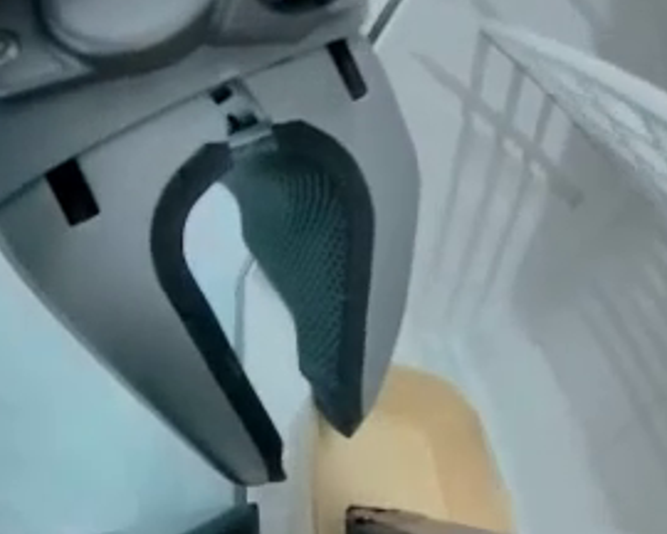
(1) Give me the range from the camera to the point at (564, 347). Give it in centimeters. Leave out the unit.
Solution: 26.1
(2) Find the distance between the point at (384, 312) and the camera. Give it in centimeters. Leave out the unit.
Solution: 12.0
(3) How far is the point at (490, 137) located from the point at (72, 110) (centimeters)? Leave out the unit.
Solution: 21.9
(4) Less than 10 cm from the camera: is that where the point at (465, 6) is? True or false?
Solution: False
(5) Based on this photo, what's the distance between the point at (314, 40) and the point at (564, 347) (centimeters)? Leave out the unit.
Solution: 27.3
(6) Depth of the point at (490, 137) from the viewer (centimeters)? Leave out the unit.
Solution: 21.9
(7) Can you tell how far the point at (72, 110) is from the camera (centimeters)? Leave out the unit.
Solution: 6.3
